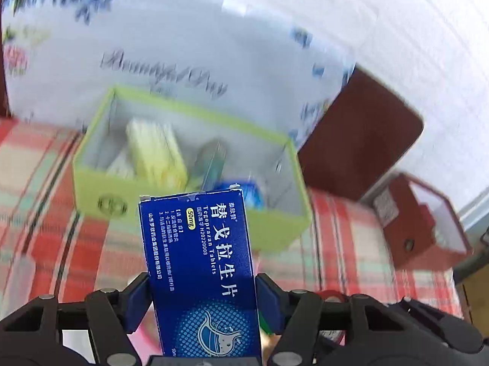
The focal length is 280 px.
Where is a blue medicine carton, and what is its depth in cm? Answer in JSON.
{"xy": [198, 255], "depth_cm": 12.1}
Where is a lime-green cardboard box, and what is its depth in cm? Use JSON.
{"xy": [256, 151], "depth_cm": 42.1}
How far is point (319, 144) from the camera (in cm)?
41.9
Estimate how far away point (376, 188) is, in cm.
51.0
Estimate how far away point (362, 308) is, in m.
0.08
